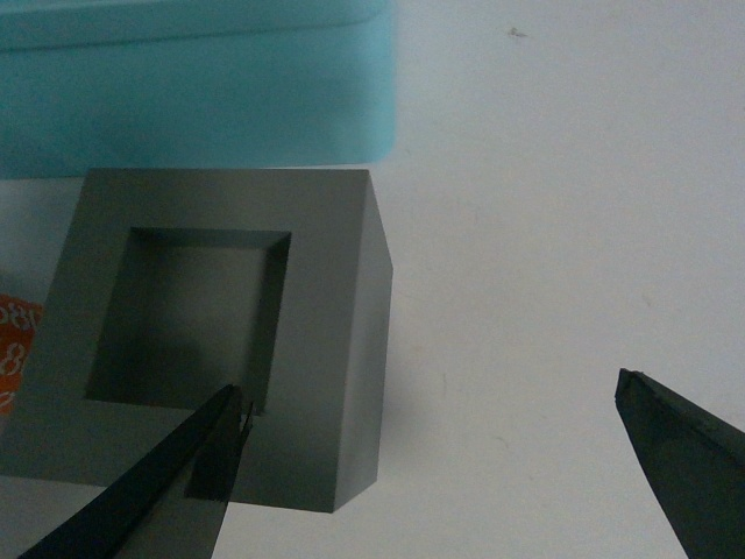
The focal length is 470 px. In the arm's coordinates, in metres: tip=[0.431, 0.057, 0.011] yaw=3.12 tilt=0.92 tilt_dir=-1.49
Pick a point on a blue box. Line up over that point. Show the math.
Blue box: at (135, 105)
Spot straight below the gripper: (421, 430)
Gap right in the picture ~ -0.109 m
Gap up in the picture ~ 0.117 m
Picture right, in the arm's axes = (cos(yaw), sin(yaw)) = (cos(3.12), sin(3.12)) = (-1.000, 0.022)
Picture up, in the arm's axes = (-sin(yaw), cos(yaw)) = (-0.022, -1.000)
Move = gap right * picture right + gap up * picture up = -0.109 * (-1.000, 0.022) + 0.117 * (-0.022, -1.000) = (0.106, -0.119) m
Goal = tip + move = (0.431, 0.057) + (0.106, -0.119) = (0.537, -0.062) m
Distance to move = sqrt(0.106**2 + (-0.119)**2) = 0.159 m
Lined up before the move (within 0.02 m)? 0.159 >= 0.02, so no
